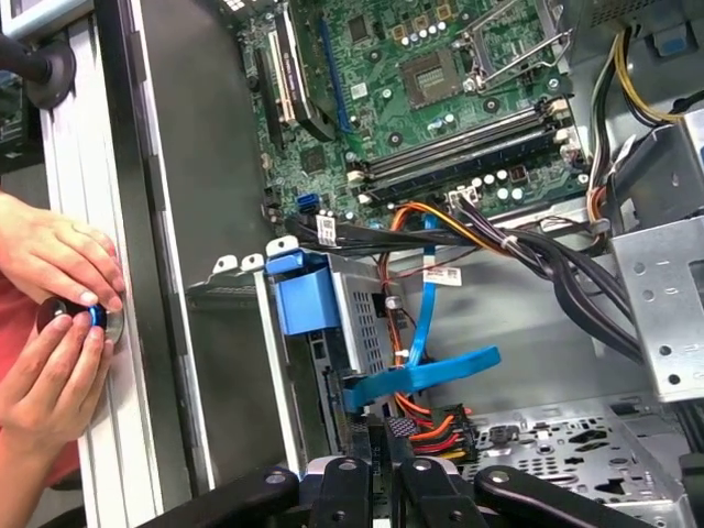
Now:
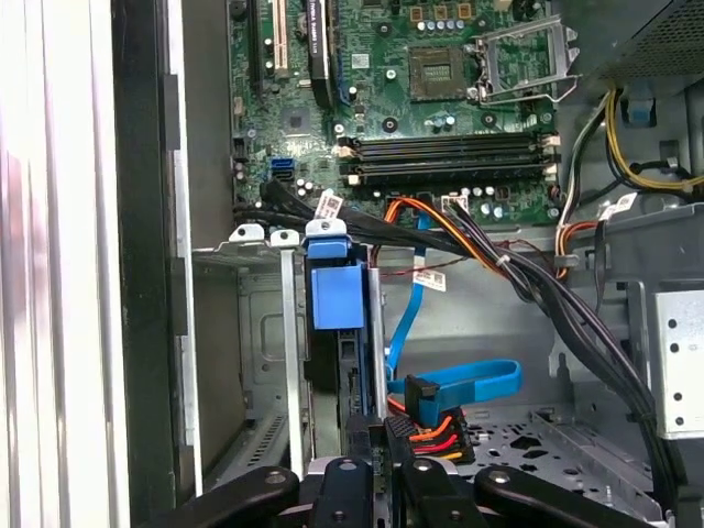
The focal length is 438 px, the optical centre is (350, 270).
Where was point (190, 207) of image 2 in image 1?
[179, 252]
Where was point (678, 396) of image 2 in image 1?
[665, 350]
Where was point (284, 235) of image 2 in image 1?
[252, 260]
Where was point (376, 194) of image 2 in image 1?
[390, 206]
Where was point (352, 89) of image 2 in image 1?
[352, 118]
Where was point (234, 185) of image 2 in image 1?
[273, 228]
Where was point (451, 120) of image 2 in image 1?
[450, 117]
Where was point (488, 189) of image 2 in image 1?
[500, 173]
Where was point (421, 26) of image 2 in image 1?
[406, 41]
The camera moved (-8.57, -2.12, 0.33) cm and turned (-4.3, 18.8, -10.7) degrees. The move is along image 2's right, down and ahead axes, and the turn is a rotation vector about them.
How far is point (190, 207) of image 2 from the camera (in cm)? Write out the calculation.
Match in image 1: (179, 252)
Lens distortion: small
Corrected for the turn = (179, 252) rotated by (4.3, -18.8, 10.7) degrees = (-9, 157)
Shift in x = -9 - 190 = -199 px
Pixels from centre = -9 - 350 = -359 px
Depth = (focal length · move right - pixels from centre · move ahead) / shift = (438 · (-8.57) - (-359) · 0.33) / (-199) = (-3753.66 - (-118.47)) / (-199) = -3635.19 / (-199) = 18.3 cm
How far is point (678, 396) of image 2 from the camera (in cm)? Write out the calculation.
Match in image 1: (665, 350)
Lens distortion: small
Corrected for the turn = (665, 350) rotated by (4.3, -18.8, 10.7) degrees = (468, 343)
Shift in x = 468 - 678 = -210 px
Pixels from centre = 468 - 350 = 118 px
Depth = (focal length · move right - pixels from centre · move ahead) / shift = (438 · (-8.57) - 118 · 0.33) / (-210) = (-3753.66 - 38.94) / (-210) = -3792.6 / (-210) = 18.1 cm
